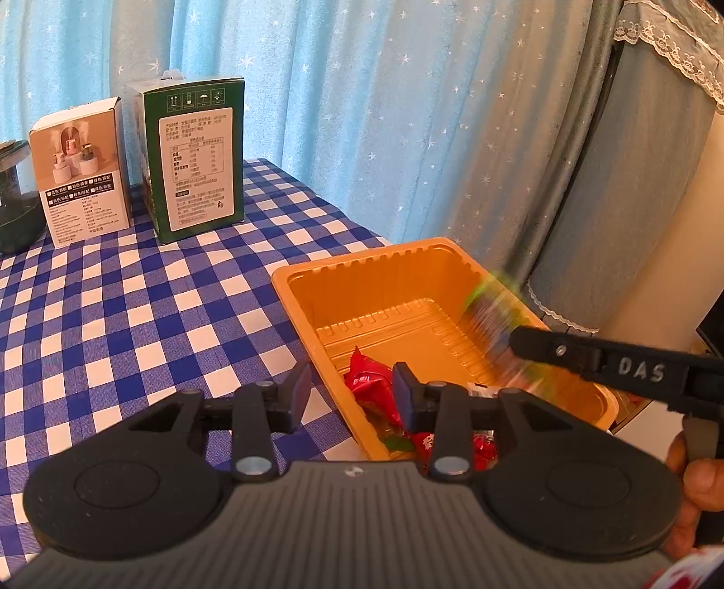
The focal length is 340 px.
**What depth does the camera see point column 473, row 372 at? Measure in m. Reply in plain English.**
Point column 473, row 372 lies at roughly 0.32m from the camera.

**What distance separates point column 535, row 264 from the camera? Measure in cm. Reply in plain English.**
The depth of point column 535, row 264 is 118cm.

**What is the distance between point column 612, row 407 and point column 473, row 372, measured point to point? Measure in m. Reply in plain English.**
A straight line from point column 612, row 407 to point column 473, row 372 would be 0.15m long.

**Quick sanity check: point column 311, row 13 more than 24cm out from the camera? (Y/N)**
Y.

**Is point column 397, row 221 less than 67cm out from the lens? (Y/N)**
N.

